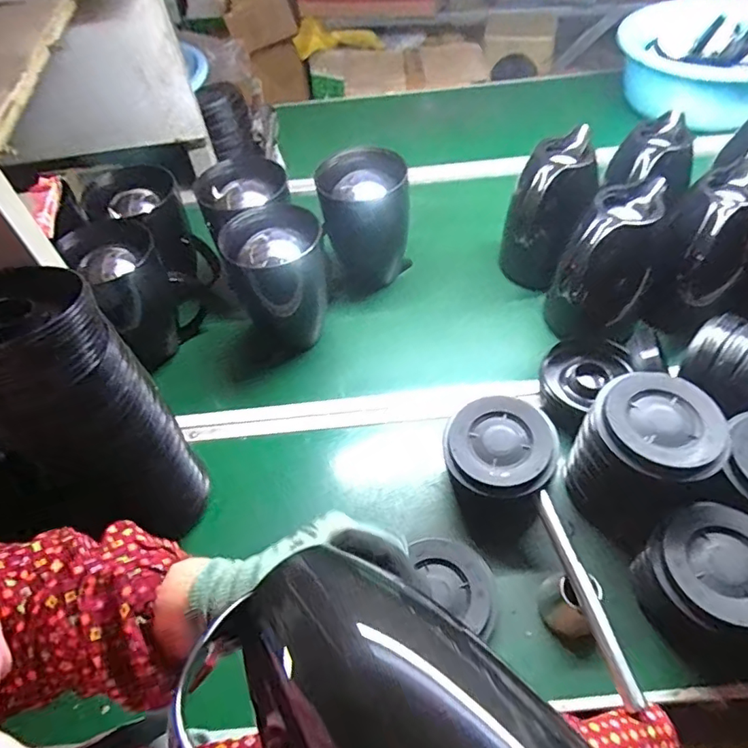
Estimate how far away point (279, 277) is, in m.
0.674
